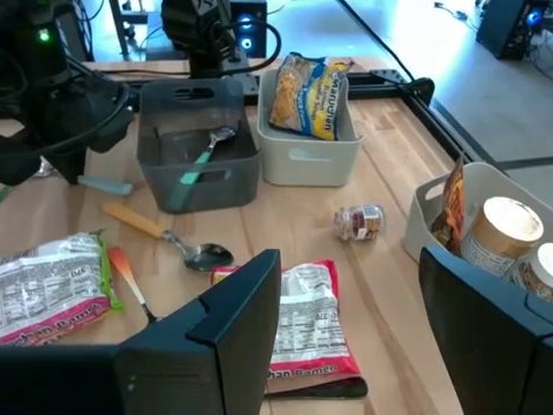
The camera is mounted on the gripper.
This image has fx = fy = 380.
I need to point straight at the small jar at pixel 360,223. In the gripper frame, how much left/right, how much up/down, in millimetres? 32 millimetres to the right; 118 millimetres down
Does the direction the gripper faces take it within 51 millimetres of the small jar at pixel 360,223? no
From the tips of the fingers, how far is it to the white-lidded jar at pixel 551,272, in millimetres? approx. 283 millimetres
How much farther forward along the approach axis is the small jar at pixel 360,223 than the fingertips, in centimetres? approx. 31.1 centimetres
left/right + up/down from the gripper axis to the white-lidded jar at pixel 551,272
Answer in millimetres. 185 millimetres to the right; 110 millimetres down
